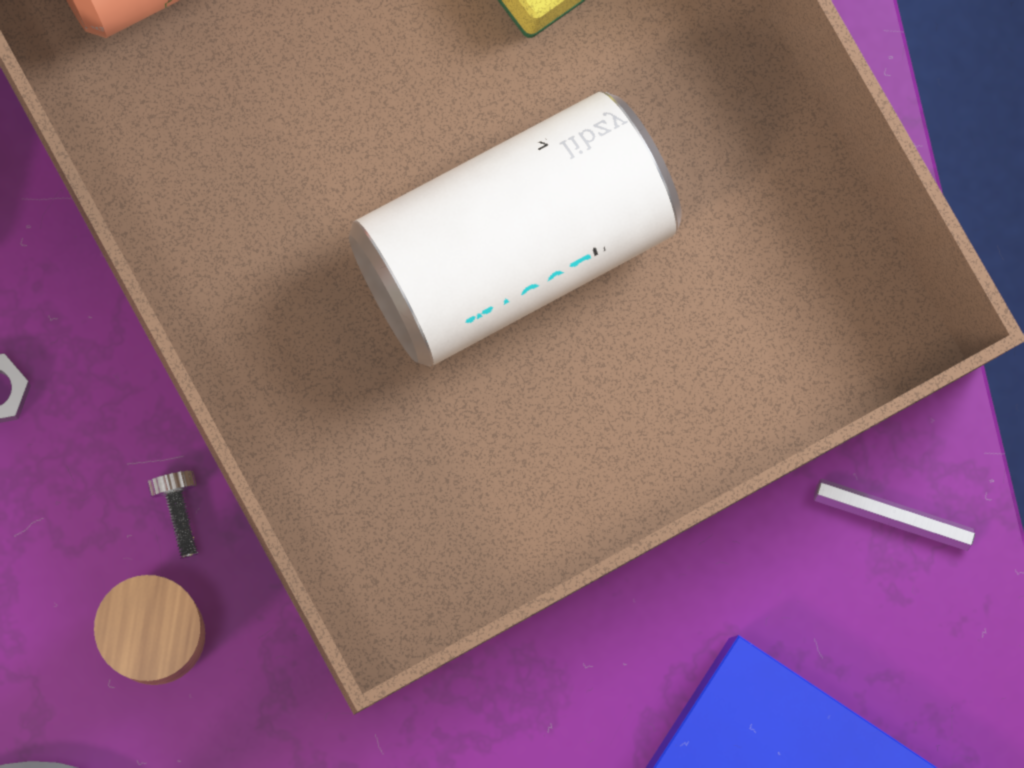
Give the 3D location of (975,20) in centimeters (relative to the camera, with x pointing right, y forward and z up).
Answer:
(31.0, 185.7, 24.3)

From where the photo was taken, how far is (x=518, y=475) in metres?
1.143

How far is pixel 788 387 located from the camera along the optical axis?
1.156 meters

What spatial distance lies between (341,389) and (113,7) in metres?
0.180

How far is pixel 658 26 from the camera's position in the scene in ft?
3.850

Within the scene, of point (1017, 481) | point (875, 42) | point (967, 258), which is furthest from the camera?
point (1017, 481)

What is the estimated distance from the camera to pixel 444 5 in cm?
116.8

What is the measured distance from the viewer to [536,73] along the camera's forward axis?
1.167 meters

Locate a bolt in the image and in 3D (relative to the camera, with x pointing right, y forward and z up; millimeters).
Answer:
(177, 506), at (-135, 1122, -50)

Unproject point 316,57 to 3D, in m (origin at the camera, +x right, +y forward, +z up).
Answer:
(-0.082, 1.160, 0.137)

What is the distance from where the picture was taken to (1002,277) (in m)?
1.835

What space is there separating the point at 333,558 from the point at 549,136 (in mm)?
193

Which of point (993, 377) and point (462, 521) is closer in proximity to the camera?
point (462, 521)

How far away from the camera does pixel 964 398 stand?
1.164 m

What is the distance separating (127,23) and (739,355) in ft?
0.939

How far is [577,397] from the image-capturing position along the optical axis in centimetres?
114.9

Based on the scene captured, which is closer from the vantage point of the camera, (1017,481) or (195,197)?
(195,197)

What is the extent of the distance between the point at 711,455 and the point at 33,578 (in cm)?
28.2
